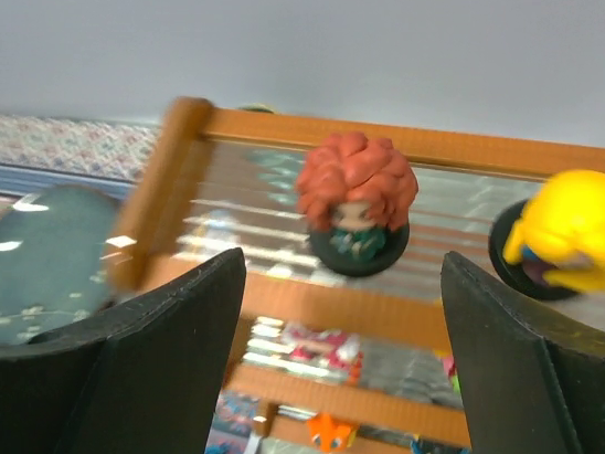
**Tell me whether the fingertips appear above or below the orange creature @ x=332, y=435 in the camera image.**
Above

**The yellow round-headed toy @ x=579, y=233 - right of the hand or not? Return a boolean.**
True

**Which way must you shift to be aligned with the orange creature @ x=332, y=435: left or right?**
left

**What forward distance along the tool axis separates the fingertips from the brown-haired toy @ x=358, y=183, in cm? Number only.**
2.2

